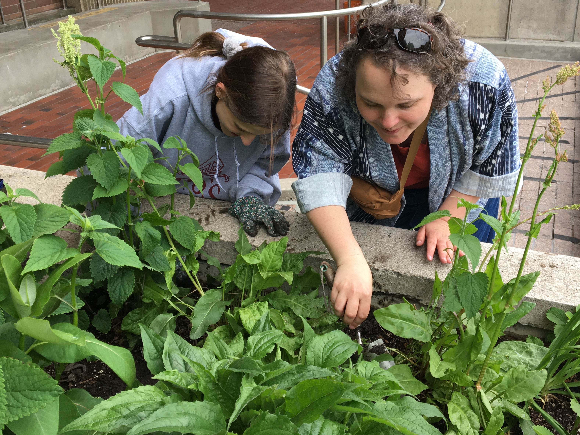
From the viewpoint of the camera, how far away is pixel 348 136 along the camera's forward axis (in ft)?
6.06

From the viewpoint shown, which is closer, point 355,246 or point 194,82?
point 355,246

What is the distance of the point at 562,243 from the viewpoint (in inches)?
141

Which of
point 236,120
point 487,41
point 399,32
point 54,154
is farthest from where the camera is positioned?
point 487,41

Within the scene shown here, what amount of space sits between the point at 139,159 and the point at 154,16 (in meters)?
6.98

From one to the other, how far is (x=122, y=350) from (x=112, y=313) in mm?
470

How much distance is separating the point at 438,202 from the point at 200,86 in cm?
108

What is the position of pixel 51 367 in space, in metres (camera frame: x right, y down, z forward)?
(-0.73, 0.46, 1.66)

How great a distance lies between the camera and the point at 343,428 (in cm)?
109

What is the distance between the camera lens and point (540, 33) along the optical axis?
684 centimetres

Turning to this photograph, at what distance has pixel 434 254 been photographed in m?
1.79

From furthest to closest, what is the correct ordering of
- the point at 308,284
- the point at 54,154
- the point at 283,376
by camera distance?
1. the point at 54,154
2. the point at 308,284
3. the point at 283,376

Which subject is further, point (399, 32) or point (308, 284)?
point (308, 284)

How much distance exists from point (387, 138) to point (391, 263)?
1.37 feet

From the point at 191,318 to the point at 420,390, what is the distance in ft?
2.23

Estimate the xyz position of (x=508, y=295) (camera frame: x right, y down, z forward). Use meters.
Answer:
(0.56, 0.20, 1.35)

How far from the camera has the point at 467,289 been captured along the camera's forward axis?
1.26m

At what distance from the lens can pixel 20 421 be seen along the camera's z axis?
42.3 inches

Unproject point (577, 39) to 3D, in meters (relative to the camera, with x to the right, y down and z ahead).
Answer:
(3.69, -2.28, 6.76)

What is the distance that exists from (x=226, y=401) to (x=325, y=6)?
9.95 m

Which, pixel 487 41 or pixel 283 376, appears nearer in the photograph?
pixel 283 376

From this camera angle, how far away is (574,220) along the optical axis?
12.7ft

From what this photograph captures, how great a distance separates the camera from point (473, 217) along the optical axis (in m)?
2.03
